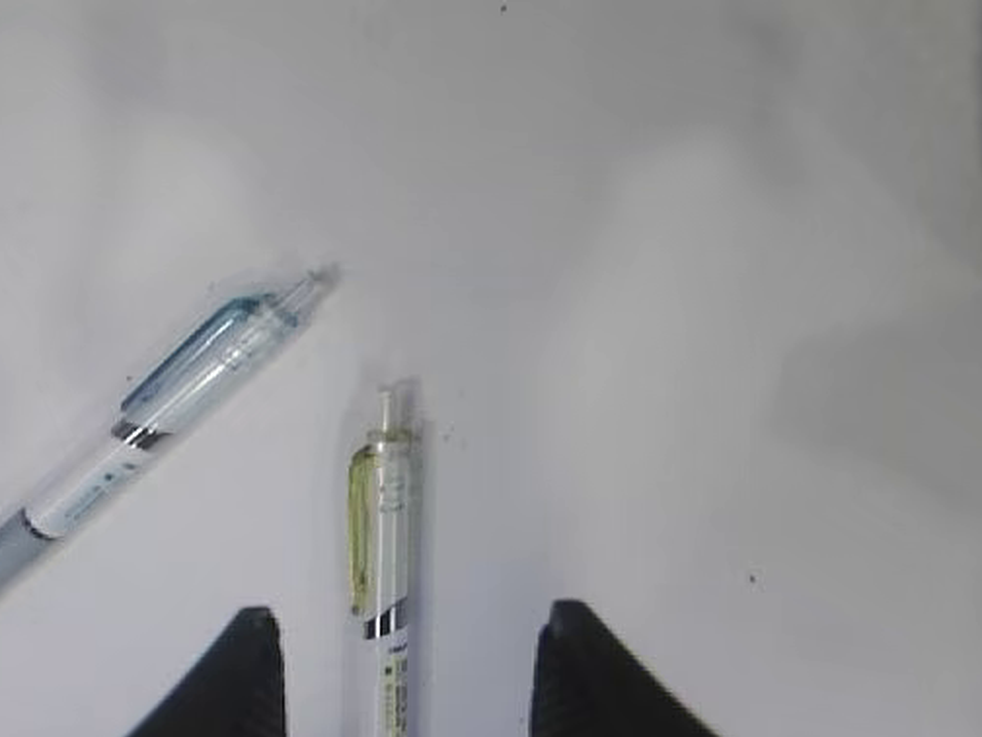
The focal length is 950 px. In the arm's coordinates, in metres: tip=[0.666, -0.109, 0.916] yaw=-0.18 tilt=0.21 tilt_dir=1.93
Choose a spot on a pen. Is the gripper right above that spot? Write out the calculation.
Pen: at (240, 336)
Going straight down, the gripper lands at: (445, 417)
Offset right in the picture ~ -0.049 m
Offset up in the picture ~ 0.020 m
Picture right, in the arm's axes = (cos(yaw), sin(yaw)) = (cos(-0.18), sin(-0.18)) = (0.984, -0.179)
Picture up, in the arm's axes = (-sin(yaw), cos(yaw)) = (0.179, 0.984)
Move = offset right * picture right + offset up * picture up = -0.049 * (0.984, -0.179) + 0.020 * (0.179, 0.984) = (-0.045, 0.028) m
Goal = tip + move = (0.666, -0.109) + (-0.045, 0.028) = (0.621, -0.081) m
Distance to move = sqrt((-0.045)**2 + 0.028**2) = 0.053 m
Lined up (within 0.02 m)? 0.053 >= 0.02, so no
